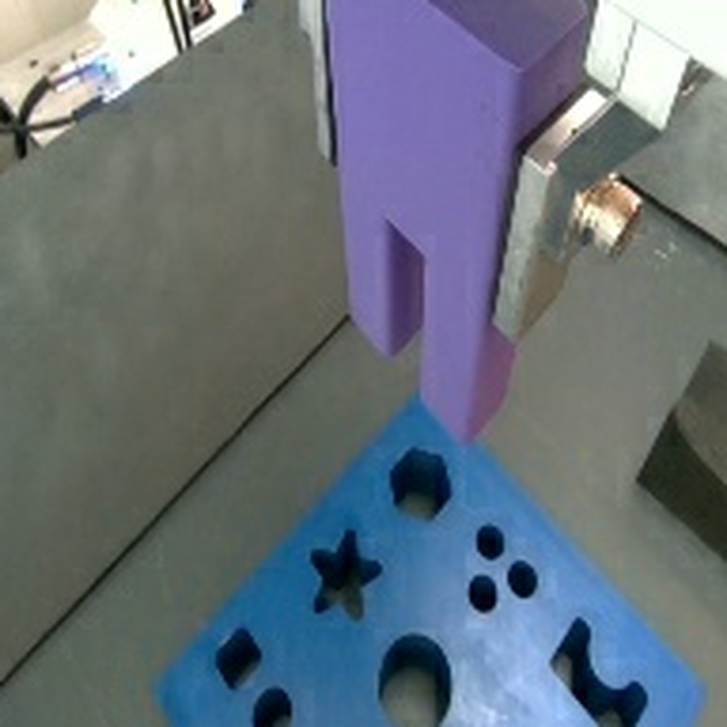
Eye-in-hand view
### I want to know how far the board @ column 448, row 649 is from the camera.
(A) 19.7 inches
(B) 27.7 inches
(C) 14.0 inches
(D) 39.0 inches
(C) 14.0 inches

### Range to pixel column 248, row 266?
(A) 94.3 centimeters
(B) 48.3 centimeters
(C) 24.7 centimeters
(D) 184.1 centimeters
(B) 48.3 centimeters

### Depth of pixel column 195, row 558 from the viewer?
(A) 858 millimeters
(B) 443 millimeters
(B) 443 millimeters

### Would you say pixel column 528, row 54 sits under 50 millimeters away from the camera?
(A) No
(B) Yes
(A) No

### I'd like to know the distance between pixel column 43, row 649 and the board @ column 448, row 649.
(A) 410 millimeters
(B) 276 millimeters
(B) 276 millimeters

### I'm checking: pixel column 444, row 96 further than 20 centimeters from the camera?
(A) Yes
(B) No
(B) No

